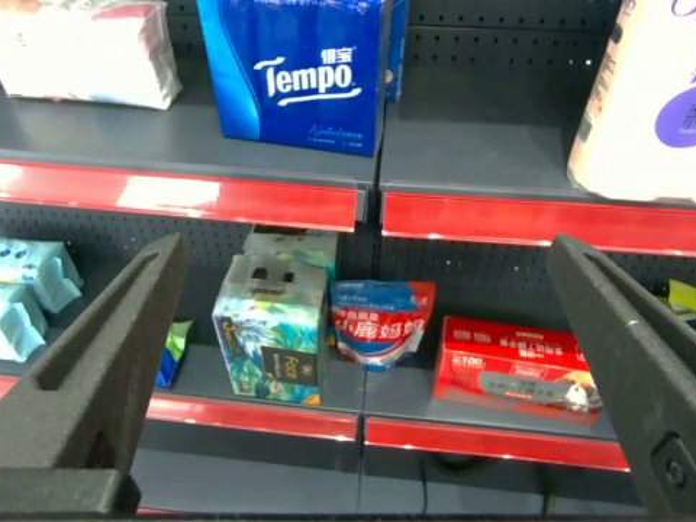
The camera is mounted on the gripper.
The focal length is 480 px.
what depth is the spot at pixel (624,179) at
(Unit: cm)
About 40.7 cm
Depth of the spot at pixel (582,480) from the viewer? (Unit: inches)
About 40.4 in
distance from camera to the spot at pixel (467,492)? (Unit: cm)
About 99.2 cm
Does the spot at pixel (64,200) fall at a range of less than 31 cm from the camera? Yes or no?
No
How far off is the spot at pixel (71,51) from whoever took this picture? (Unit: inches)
About 19.6 in
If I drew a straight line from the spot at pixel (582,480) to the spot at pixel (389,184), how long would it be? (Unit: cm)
About 93.1 cm
